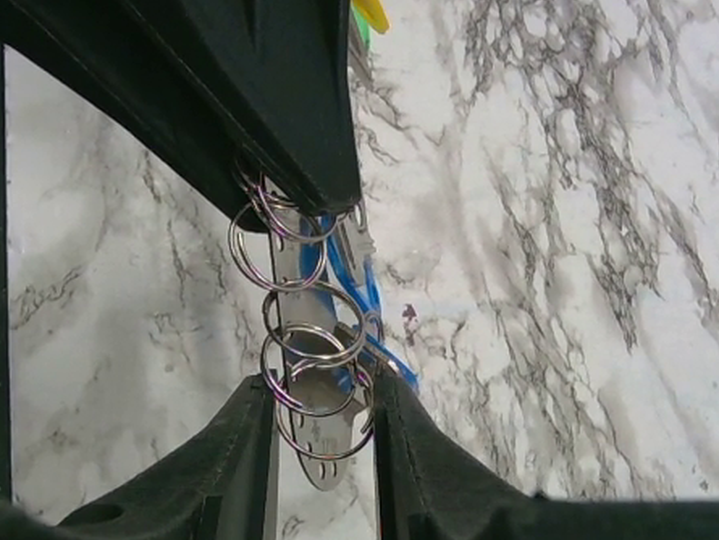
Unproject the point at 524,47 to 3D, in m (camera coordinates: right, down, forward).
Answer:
(0.123, -0.165, 0.481)

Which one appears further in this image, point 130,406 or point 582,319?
point 582,319

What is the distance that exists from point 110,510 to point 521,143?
420 millimetres

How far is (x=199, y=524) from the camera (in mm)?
69

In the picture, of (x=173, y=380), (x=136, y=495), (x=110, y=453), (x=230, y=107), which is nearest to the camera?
(x=136, y=495)

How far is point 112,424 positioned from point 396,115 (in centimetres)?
25.2

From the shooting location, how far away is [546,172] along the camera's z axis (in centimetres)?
45.1

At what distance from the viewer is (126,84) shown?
129mm

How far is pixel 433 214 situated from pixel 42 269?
0.224 meters

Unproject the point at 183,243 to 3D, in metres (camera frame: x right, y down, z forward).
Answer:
(-0.092, -0.014, 0.331)

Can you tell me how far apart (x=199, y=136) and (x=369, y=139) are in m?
0.267

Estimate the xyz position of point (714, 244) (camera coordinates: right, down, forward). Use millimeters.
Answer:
(282, -20, 501)

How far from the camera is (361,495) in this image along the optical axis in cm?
32.6

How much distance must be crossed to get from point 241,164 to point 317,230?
0.023 meters

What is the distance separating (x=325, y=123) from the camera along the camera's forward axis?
0.444ft

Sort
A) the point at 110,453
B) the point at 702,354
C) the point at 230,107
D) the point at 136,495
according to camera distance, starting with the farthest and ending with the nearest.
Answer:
the point at 702,354, the point at 110,453, the point at 230,107, the point at 136,495

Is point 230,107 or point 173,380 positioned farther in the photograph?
point 173,380

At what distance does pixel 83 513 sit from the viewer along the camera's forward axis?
0.234 feet

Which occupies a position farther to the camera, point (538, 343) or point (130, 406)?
point (538, 343)

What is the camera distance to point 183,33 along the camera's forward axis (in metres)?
0.111

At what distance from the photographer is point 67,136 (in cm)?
32.5

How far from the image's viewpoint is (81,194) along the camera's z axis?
319 millimetres

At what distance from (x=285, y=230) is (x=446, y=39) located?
35.3 cm
